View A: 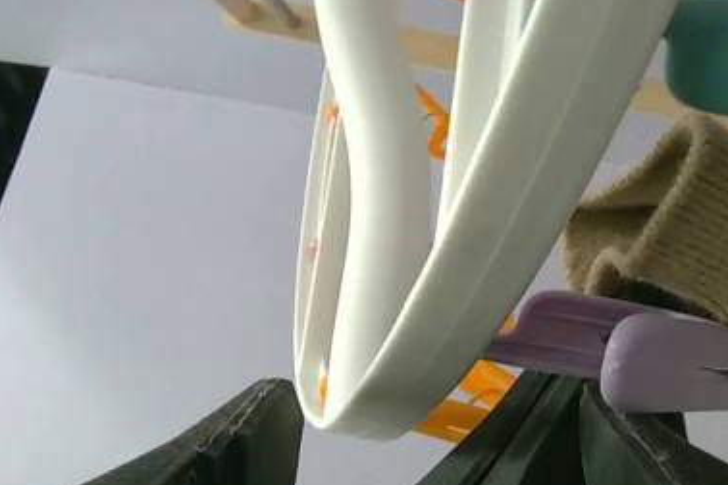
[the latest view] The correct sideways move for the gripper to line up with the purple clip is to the right.
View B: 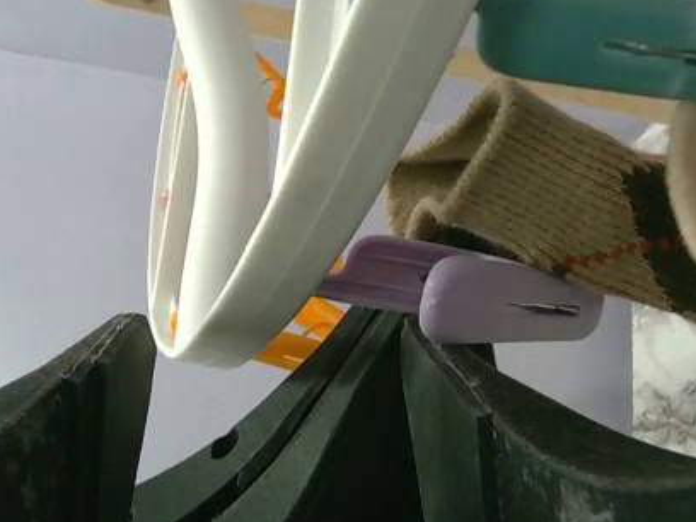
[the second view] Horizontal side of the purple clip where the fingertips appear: left
